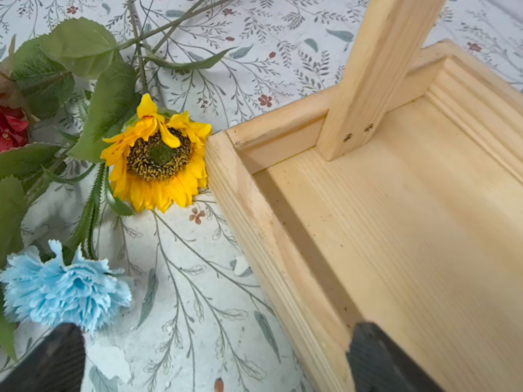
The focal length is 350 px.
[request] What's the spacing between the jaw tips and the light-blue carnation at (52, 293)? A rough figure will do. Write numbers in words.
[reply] Thirteen centimetres.
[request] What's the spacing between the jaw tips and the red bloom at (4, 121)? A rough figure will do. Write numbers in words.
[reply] Twenty-three centimetres.
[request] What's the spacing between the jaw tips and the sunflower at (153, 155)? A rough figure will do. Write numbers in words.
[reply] Seventeen centimetres.
